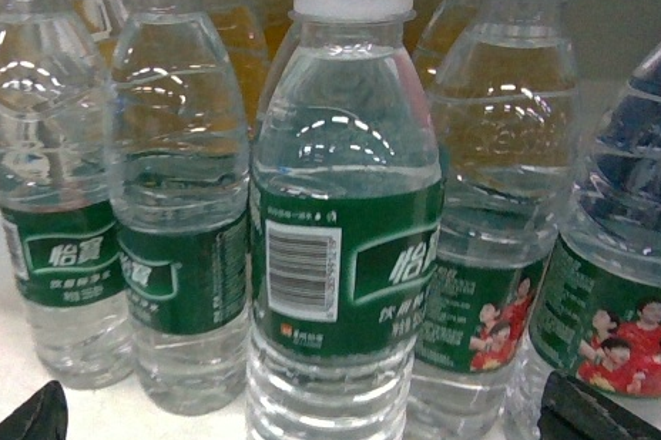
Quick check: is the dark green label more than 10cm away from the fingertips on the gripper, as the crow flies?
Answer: yes
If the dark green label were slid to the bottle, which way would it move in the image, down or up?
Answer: up
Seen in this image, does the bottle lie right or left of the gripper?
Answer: left
